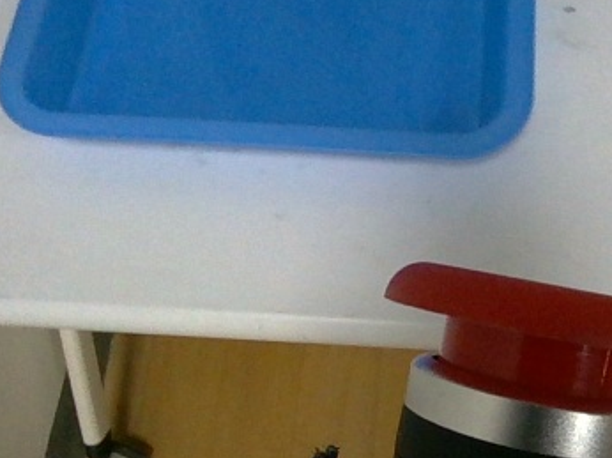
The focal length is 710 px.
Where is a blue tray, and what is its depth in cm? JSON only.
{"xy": [340, 16], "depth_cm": 41.4}
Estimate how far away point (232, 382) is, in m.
1.21
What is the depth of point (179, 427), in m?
1.19
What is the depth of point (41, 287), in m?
0.36
